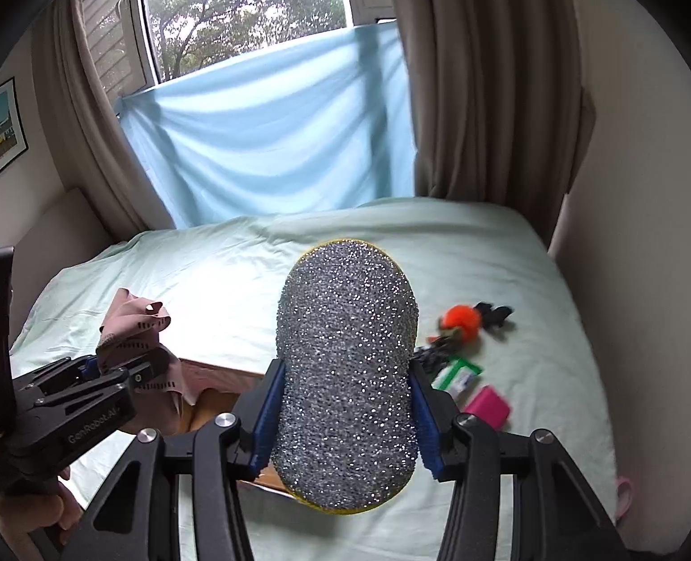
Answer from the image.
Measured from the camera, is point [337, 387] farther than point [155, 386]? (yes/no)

No.

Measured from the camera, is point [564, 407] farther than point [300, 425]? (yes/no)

Yes.

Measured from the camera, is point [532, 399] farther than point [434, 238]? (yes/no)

No.

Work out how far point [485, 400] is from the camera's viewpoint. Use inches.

13.6 inches.

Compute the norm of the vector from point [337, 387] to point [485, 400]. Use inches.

14.1 inches.

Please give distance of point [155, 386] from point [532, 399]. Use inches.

20.5 inches.

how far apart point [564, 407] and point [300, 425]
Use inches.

19.3 inches.

